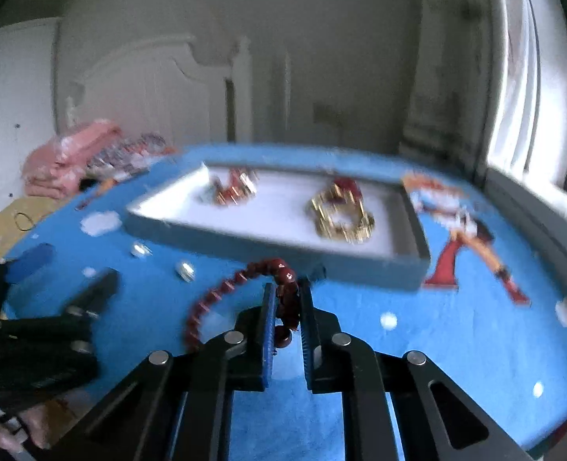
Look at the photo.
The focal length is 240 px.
range the surface at <187, 103> to the surface at <424, 55> ... 102.8 cm.
range the surface at <121, 115> to the surface at <255, 429> ... 156.0 cm.
range the surface at <289, 401> to the surface at <96, 140> ... 142.7 cm.
the surface at <96, 140> depth estimate ... 94.0 cm.
farther one between the surface at <352, 280> and the surface at <424, 55> ... The surface at <424, 55>.
the surface at <121, 115> minus the surface at <255, 429> depth ... 97.8 cm.
